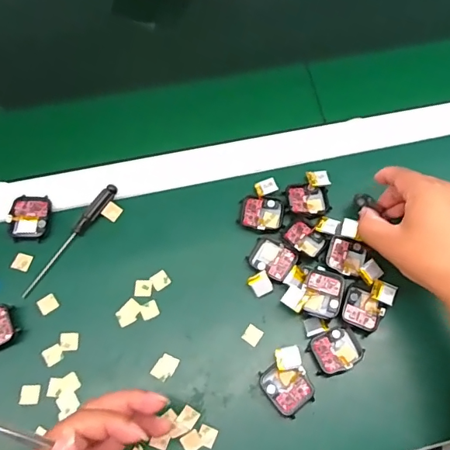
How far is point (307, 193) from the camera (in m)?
0.473
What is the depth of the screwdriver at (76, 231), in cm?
44.8
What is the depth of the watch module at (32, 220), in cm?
45.2
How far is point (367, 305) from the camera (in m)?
0.433
